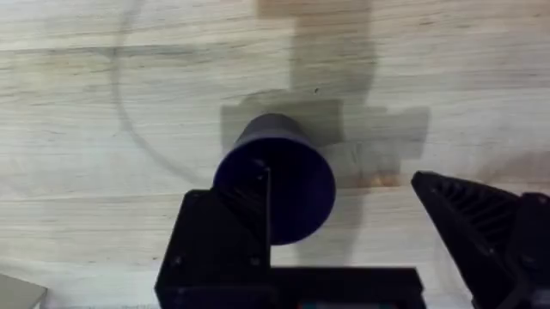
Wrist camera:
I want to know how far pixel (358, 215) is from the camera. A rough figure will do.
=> 32 cm.
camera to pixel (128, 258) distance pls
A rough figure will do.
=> 34 cm.
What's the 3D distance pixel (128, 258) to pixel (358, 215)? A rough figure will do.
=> 25 cm.
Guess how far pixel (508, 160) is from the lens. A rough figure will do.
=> 30 cm.
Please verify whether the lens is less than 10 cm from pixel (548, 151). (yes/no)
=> No.
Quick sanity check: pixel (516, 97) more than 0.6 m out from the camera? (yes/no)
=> No.
